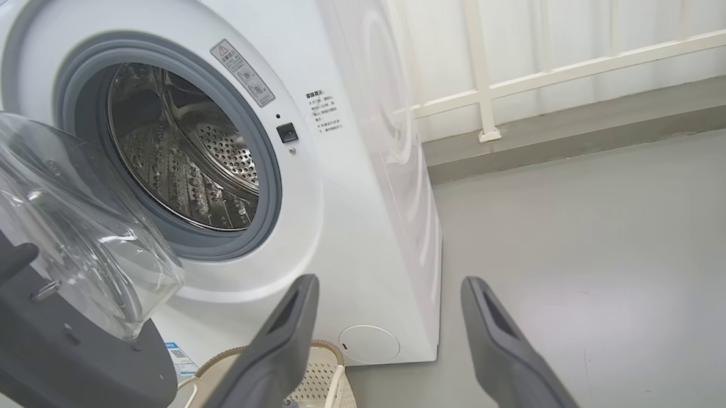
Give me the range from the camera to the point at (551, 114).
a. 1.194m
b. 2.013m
a. 1.194m
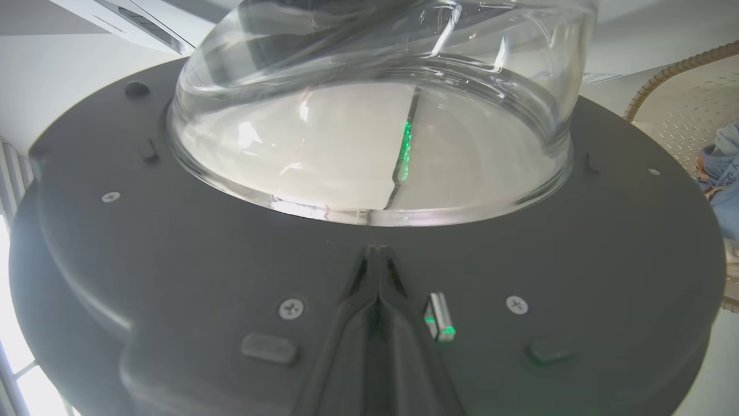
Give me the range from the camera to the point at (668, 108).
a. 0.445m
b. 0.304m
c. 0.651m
b. 0.304m
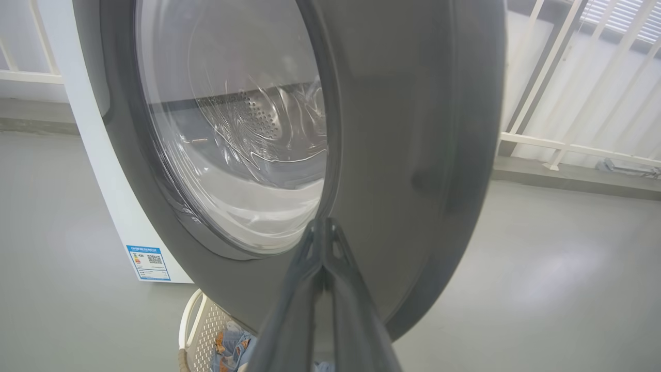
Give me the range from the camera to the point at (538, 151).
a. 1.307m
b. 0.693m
a. 1.307m
